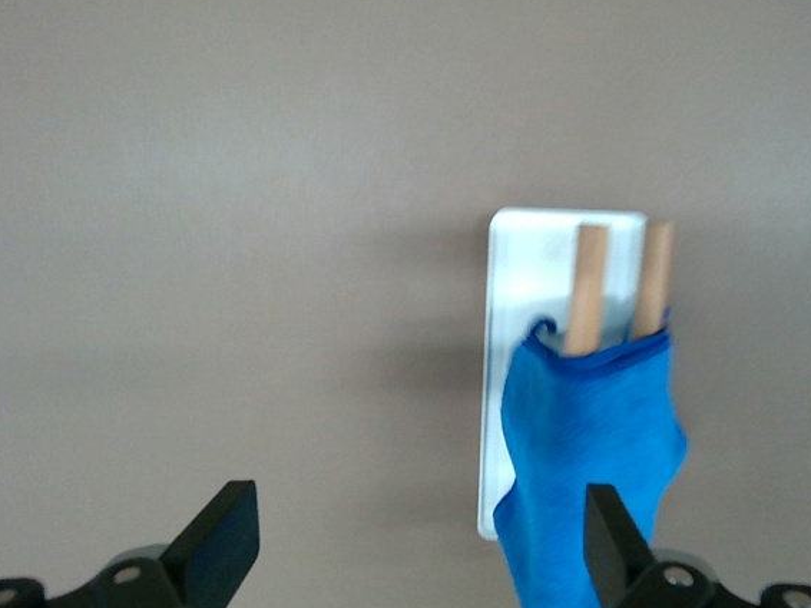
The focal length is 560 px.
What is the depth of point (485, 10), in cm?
35.9
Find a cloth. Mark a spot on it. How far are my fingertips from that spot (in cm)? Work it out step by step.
Where the fingertips would meet: at (421, 517), depth ~ 16.4 cm
Cloth: at (586, 419), depth ~ 26.7 cm
Forward = object depth - fingertip depth = 26.7 - 16.4 = 10.3 cm
Right of the fingertips ~ 7.3 cm
Down from the fingertips ~ -0.8 cm
Straight-line distance = sqrt(forward**2 + right**2 + down**2) = sqrt(10.3**2 + 7.3**2 + (-0.8)**2) = 12.6 cm
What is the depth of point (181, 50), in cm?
35.8
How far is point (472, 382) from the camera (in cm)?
39.6
